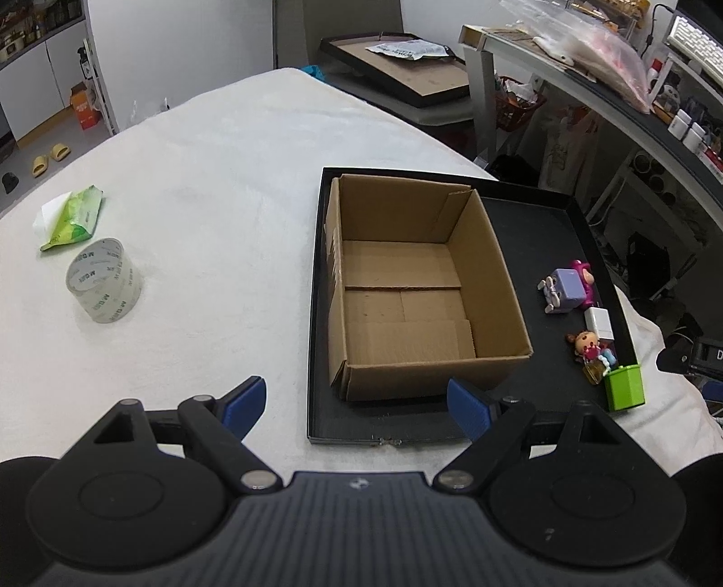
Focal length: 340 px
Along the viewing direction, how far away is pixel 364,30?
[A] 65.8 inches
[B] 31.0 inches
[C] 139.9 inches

B

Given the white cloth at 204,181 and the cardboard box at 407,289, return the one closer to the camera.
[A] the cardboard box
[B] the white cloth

A

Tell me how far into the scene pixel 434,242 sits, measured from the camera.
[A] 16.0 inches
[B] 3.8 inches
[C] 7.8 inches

A

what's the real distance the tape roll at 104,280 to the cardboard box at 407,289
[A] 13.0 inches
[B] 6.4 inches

A

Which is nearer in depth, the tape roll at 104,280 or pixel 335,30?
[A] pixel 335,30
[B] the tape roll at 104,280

B

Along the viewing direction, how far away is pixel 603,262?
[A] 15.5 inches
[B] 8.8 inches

A

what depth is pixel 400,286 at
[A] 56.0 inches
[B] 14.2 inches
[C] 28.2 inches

B

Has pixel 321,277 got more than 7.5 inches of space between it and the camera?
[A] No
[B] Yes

B

